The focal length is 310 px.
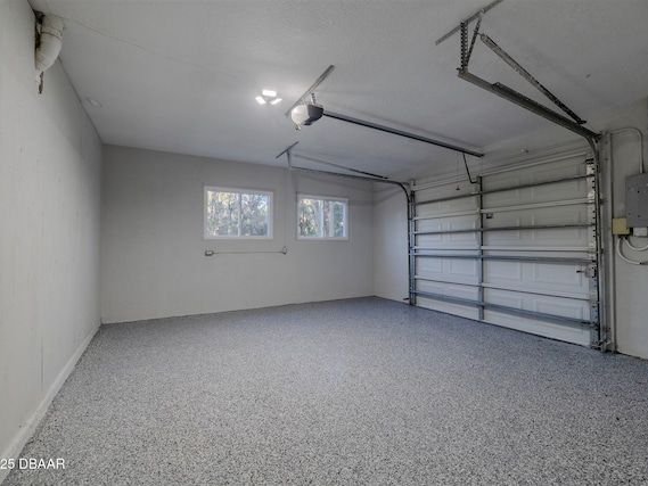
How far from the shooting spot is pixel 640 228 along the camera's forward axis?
282cm

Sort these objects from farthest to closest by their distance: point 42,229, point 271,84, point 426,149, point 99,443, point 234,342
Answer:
point 426,149, point 234,342, point 271,84, point 42,229, point 99,443

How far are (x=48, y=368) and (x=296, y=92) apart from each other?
2.90 metres

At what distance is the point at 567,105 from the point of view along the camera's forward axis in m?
2.99

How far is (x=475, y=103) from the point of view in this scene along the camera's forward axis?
3.00 meters

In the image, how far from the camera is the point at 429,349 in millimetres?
3216

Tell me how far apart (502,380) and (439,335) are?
51.6 inches

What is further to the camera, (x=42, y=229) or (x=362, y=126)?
(x=362, y=126)

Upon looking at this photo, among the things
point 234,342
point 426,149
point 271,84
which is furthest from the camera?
point 426,149

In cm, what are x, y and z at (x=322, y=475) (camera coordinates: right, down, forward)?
(0, 111, 146)

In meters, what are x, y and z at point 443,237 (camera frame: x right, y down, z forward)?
(2.01, -0.10, 5.02)

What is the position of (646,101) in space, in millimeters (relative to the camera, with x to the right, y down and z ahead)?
(3117, -1365, 2808)

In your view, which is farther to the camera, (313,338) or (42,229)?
(313,338)

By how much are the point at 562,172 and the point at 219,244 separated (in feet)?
16.2

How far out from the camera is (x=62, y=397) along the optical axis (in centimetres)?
228

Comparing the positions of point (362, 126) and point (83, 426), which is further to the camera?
point (362, 126)

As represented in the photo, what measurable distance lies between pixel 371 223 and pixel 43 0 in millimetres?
5569

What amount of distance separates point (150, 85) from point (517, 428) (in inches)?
151

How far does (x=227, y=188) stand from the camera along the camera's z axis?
5.24 metres

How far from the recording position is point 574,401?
209cm

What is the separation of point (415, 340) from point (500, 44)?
2.93 meters

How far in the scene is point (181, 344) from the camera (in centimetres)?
351

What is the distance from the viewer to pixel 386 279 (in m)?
6.30
